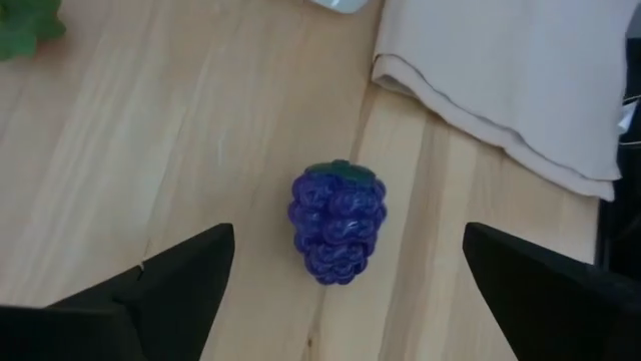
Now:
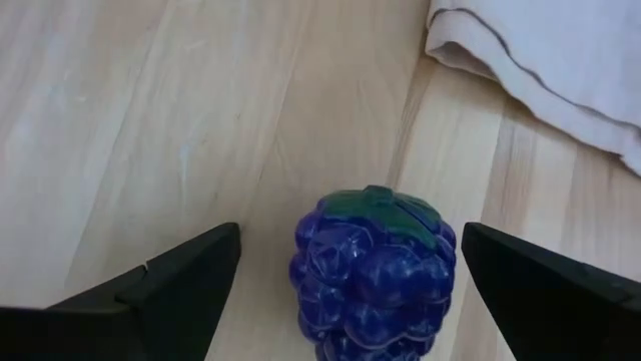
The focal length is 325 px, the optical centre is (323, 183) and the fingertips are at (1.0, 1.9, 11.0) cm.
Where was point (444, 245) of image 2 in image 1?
[376, 188]
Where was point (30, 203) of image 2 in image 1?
[126, 174]
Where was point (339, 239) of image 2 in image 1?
[318, 185]
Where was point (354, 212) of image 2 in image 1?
[326, 171]
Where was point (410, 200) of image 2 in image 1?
[359, 166]
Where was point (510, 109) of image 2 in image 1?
[430, 117]
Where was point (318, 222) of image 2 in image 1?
[306, 178]
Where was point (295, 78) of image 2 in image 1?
[288, 98]
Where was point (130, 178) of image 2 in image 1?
[186, 159]
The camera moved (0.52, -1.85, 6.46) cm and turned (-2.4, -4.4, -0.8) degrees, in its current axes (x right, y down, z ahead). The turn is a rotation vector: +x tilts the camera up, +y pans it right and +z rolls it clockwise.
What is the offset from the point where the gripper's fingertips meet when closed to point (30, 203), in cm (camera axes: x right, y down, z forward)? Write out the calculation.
Match in image 1: (126, 174)
Lens distortion: small
With the camera's turn undone = (126, 174) rotated by (2.4, 4.4, 0.8) degrees = (159, 159)
Parallax in x = 159 - 30 = 129 px
Pixels from centre = 159 - 323 = -164 px
Depth = (focal length * move right - pixels from centre * move ahead) / parallax = (325 * 0.52 - (-164) * 6.46) / 129 = (169 - (-1059.44)) / 129 = 1228.44 / 129 = 9.5 cm
Right of the camera = (x - centre x) * depth / focal length = (30 - 323) * 9.5 / 325 = -8.6 cm
Down from the camera = (y - centre y) * depth / focal length = (203 - 183) * 9.5 / 325 = 0.6 cm
From the fingertips = (right, down, depth) - fingertips = (-8.6, 0.6, 9.5) - (1.0, 1.9, 11.0) = (-9.6, -1.3, -1.5) cm
Between the fingers? no
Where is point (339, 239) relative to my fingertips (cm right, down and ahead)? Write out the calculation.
Match in image 1: (318, 185)
Lens distortion: small
With the camera's turn undone = (318, 185) rotated by (2.4, 4.4, 0.8) degrees = (343, 171)
Parallax in y = 171 - 239 = -68 px
Pixels from centre = 171 - 183 = -12 px
Depth = (focal length * move down - pixels from centre * move ahead) / parallax = (325 * (-1.85) - (-12) * 6.46) / (-68) = (-601.25 - (-77.52)) / (-68) = -523.73 / (-68) = 7.7 cm
Right of the camera = (x - centre x) * depth / focal length = (339 - 323) * 7.7 / 325 = 0.4 cm
Down from the camera = (y - centre y) * depth / focal length = (239 - 183) * 7.7 / 325 = 1.3 cm
From the fingertips = (right, down, depth) - fingertips = (0.4, 1.3, 7.7) - (1.0, 1.9, 11.0) = (-0.6, -0.6, -3.3) cm
Between the fingers? maybe
